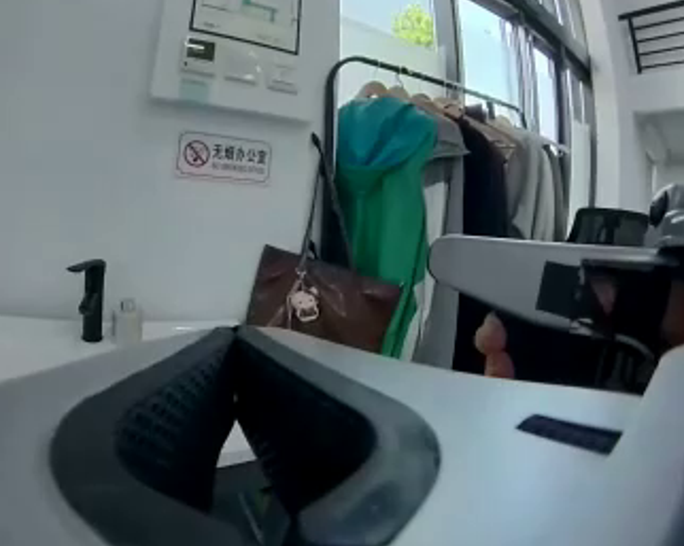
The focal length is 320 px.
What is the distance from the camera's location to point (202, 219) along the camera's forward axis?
72.7 cm

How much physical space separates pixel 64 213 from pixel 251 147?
1.613 feet

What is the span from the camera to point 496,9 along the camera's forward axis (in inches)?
74.70

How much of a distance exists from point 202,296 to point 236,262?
0.408ft

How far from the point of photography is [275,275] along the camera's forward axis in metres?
0.829

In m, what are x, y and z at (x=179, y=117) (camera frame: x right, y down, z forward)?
(-0.370, -0.355, 0.619)

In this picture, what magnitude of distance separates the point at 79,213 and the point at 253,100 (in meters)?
0.502

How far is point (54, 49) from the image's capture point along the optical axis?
38.8 centimetres

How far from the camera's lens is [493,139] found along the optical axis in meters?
1.006

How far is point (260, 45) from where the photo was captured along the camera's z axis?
2.101 feet

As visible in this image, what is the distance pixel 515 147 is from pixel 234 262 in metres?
0.981

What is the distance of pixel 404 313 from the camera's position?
2.835 ft

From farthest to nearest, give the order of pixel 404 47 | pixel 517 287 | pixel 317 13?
pixel 404 47
pixel 317 13
pixel 517 287

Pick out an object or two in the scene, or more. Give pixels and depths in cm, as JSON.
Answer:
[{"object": "faucet", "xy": [90, 298], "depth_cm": 52.8}, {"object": "bottle", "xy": [130, 319], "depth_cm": 56.0}]

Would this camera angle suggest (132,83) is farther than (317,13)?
No

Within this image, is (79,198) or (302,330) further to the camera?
(302,330)

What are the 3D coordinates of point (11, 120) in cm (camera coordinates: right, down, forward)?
(-68.8, -28.5, 38.5)

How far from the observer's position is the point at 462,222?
2.704 feet
